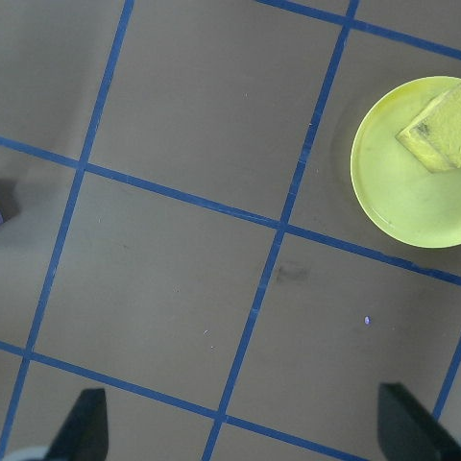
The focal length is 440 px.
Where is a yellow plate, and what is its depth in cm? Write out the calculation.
Pixel: (428, 210)
Edge pixels: (430, 77), (430, 247)
Apparent size = 247 - 77 = 170 px
Actual size: about 18.5 cm
Distance = focal length * actual size / apparent size = 440 * 18.5 / 170 = 47.9 cm
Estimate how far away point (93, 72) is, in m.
0.518
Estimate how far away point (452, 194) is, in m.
0.500
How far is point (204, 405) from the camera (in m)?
0.539
